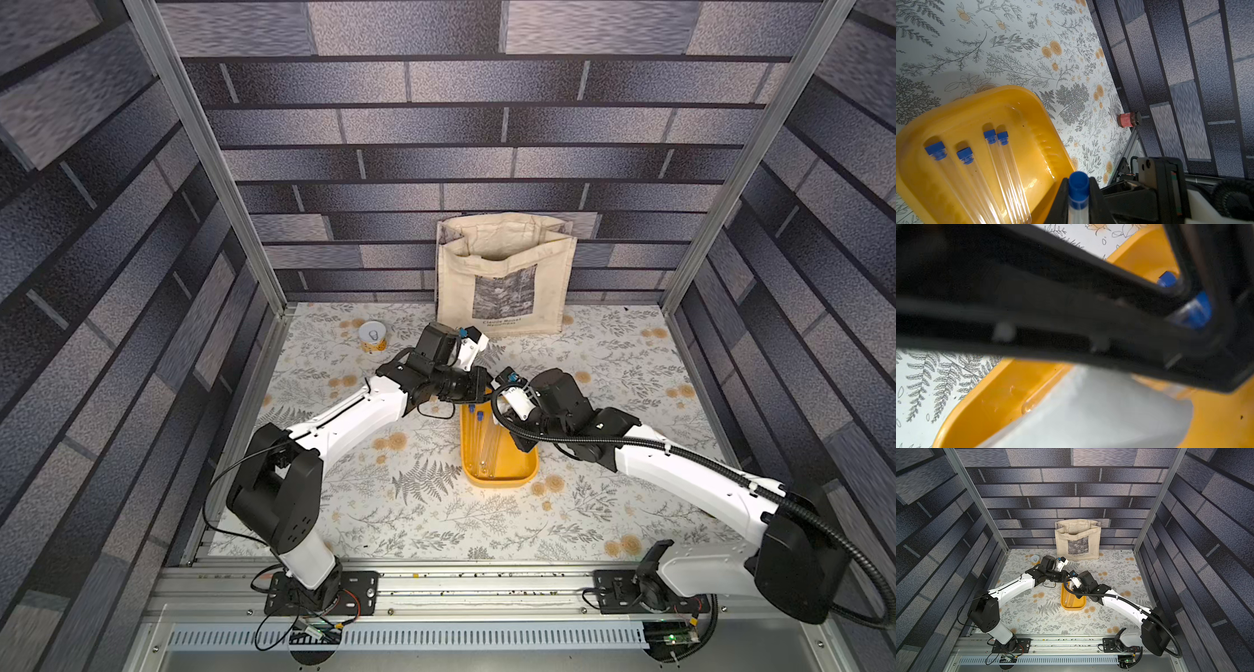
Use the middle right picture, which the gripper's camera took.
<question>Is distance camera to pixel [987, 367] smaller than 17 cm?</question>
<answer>no</answer>
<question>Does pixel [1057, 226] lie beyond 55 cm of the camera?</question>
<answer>no</answer>
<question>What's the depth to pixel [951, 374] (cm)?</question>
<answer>27.4</answer>
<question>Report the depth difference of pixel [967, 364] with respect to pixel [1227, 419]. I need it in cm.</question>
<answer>4.7</answer>
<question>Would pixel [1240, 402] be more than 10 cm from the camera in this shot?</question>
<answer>yes</answer>
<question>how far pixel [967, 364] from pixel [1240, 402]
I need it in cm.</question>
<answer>22.7</answer>
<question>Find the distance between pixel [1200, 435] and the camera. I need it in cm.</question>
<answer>22.8</answer>
